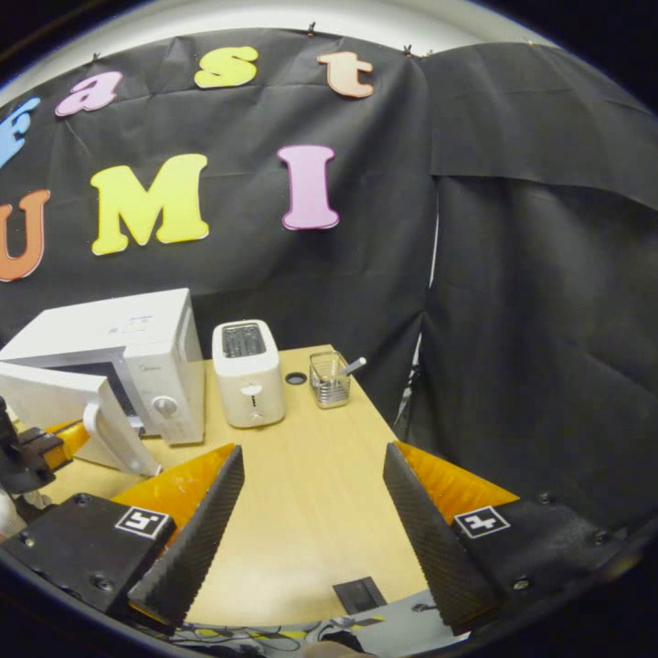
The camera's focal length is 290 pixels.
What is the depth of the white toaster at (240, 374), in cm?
51.6
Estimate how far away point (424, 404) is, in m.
1.119
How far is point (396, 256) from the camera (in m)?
0.912
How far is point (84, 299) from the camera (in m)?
0.718
